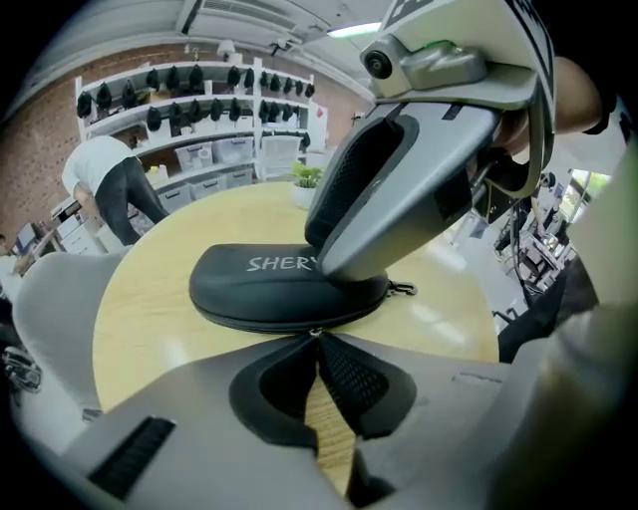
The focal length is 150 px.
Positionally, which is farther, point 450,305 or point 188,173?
point 188,173

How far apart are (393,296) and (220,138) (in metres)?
2.530

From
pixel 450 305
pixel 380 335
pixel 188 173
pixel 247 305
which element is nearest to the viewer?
pixel 247 305

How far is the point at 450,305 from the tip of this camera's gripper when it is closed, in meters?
0.155

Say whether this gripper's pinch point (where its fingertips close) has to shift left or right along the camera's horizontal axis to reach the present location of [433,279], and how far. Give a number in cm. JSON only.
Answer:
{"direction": "right", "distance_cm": 14.7}

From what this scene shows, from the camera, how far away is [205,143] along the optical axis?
4.218ft

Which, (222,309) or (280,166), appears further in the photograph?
(280,166)

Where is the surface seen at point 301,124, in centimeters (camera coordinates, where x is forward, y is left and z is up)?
(216.3, 30.3, 239.4)

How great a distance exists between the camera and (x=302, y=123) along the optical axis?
7.062ft

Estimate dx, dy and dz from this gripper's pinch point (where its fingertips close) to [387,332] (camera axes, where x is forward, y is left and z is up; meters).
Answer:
(0.014, -0.055, -0.015)

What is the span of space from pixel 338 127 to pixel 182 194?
436.3 centimetres

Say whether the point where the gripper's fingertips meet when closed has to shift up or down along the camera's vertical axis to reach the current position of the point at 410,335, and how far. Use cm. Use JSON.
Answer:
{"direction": "down", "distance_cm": 2.0}

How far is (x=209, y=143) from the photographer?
1323 mm

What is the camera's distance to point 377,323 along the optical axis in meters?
0.130

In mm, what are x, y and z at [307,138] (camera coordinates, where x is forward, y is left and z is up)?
(2309, 199, 2154)

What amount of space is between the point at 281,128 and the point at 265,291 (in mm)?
2758

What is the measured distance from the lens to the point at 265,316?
93 millimetres

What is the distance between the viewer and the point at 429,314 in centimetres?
13.7

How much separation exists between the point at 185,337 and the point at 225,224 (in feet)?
0.639

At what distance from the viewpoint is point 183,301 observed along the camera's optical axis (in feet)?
0.413

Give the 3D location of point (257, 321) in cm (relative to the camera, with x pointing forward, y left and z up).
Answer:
(9.3, 4.1, -4.3)

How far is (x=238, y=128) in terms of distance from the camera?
1.461m

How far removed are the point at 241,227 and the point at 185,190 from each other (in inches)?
79.62

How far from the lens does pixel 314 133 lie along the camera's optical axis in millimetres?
2411

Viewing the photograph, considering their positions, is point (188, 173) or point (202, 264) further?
point (188, 173)

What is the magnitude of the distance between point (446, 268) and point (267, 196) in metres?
0.388

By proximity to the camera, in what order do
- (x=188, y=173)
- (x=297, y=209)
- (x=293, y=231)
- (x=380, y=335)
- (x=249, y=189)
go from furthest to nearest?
1. (x=188, y=173)
2. (x=249, y=189)
3. (x=297, y=209)
4. (x=293, y=231)
5. (x=380, y=335)
